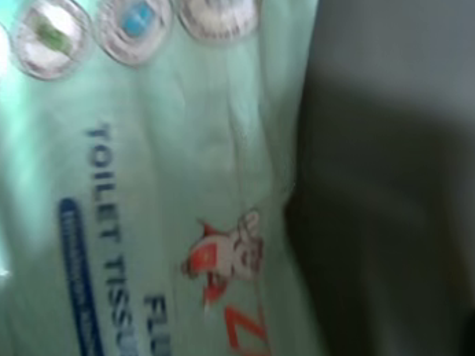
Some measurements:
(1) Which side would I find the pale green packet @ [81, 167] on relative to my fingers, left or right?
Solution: From what I can see, left.
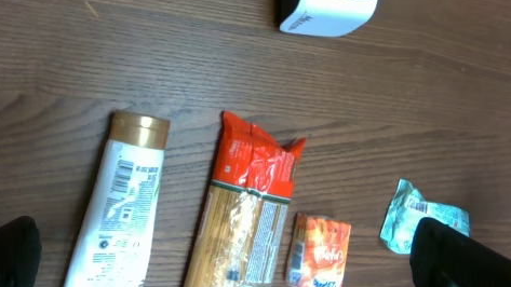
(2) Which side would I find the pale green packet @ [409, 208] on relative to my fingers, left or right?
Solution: From what I can see, right.
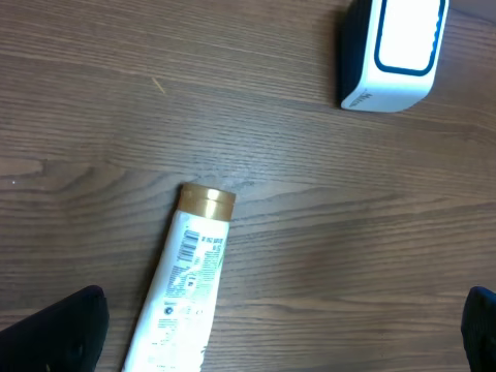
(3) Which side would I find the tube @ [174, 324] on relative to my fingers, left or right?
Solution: From what I can see, left.
